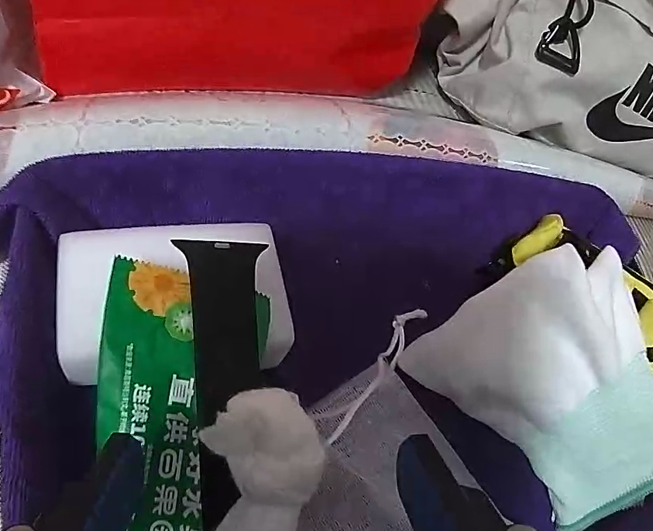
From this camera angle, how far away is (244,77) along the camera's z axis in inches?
10.14

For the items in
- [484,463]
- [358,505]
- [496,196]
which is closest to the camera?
[358,505]

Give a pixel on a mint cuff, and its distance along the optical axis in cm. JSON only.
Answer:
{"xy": [616, 449], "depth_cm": 15.9}

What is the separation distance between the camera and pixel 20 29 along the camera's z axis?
20.3 cm

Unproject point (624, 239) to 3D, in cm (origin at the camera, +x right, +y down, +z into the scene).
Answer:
(19.3, -2.2, 26.4)

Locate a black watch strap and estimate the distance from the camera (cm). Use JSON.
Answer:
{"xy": [217, 317], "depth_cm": 14.4}

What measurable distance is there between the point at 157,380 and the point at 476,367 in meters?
0.12

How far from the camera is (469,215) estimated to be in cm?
24.4

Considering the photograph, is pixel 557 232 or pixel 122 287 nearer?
pixel 122 287

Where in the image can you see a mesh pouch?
[379, 526]

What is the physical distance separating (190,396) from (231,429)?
0.88 inches

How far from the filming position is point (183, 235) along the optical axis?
0.16m

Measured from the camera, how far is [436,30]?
302mm

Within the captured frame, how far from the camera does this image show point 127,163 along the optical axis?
6.84 inches

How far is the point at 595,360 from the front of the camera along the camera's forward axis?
0.533 ft

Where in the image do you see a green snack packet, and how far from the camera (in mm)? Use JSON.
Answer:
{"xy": [155, 402], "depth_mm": 131}

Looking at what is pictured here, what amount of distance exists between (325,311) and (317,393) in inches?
1.46

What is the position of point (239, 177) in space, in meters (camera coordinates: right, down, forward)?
(-0.035, -0.037, 0.193)

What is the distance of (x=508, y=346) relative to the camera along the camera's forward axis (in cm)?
17.2

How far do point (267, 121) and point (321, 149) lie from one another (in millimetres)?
27

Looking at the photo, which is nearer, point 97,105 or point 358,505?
point 358,505

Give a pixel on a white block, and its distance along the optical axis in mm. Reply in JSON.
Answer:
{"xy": [93, 309], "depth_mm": 135}

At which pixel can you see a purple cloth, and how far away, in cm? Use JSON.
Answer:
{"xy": [356, 216], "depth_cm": 22.2}
